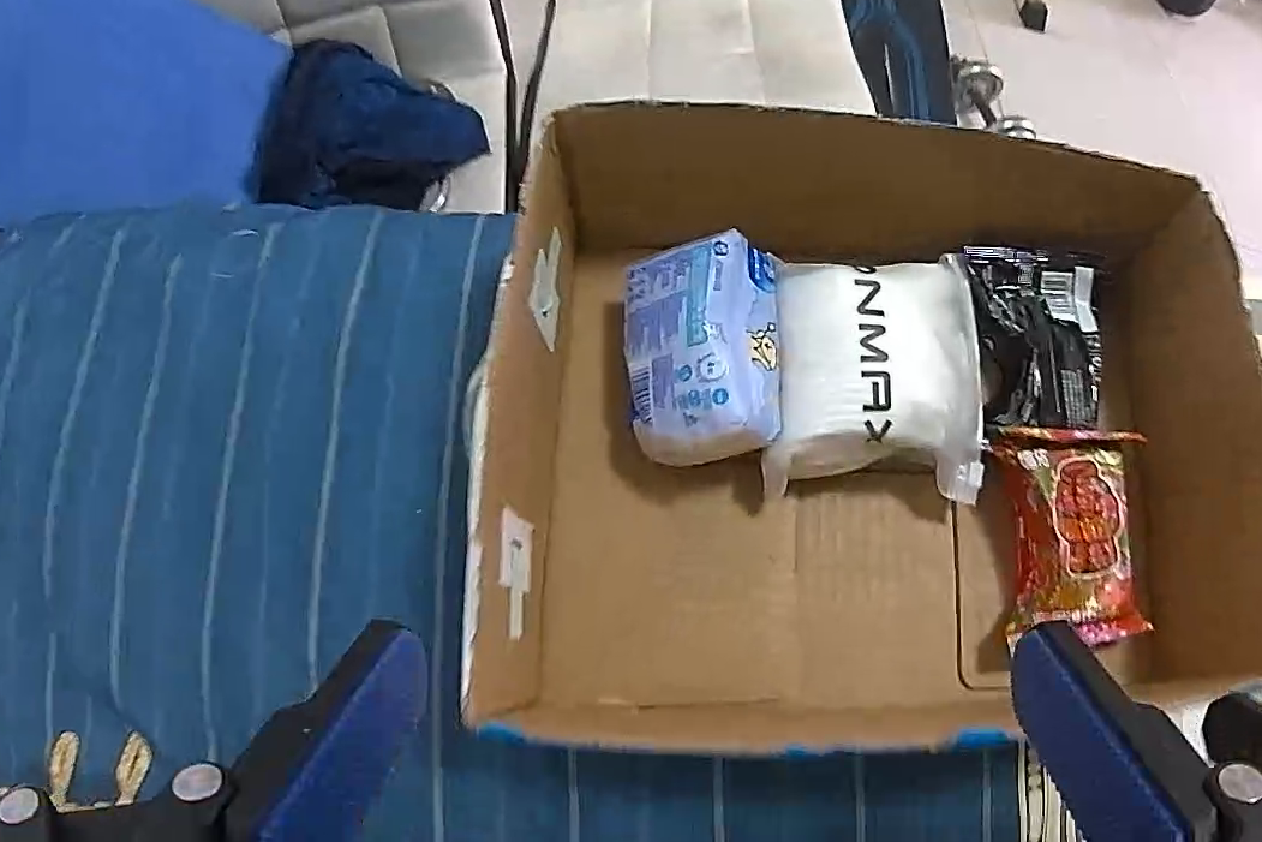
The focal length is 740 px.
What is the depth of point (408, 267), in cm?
38.0
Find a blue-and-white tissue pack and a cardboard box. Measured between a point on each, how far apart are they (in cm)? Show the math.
Blue-and-white tissue pack: pixel (699, 308), depth ≈ 31.3 cm
Cardboard box: pixel (639, 605), depth ≈ 32.9 cm
Offset across the image ≈ 13.6 cm
Depth offset = 32.9 - 31.3 = 1.6 cm
Distance = √(offset across the image² + depth offset²) = √(13.6² + 1.6²) = 13.7 cm
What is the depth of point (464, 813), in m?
0.29
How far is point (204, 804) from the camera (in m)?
0.06
